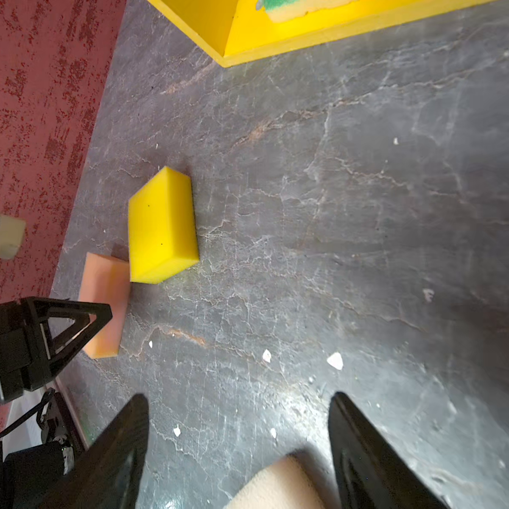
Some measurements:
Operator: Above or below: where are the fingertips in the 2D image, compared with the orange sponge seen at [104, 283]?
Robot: below
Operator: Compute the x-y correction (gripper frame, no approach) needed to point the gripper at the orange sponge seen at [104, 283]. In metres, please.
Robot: left by 0.142, then down by 0.092
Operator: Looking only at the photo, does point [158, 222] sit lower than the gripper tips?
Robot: no
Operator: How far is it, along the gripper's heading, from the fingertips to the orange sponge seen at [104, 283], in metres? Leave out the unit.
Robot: 0.211
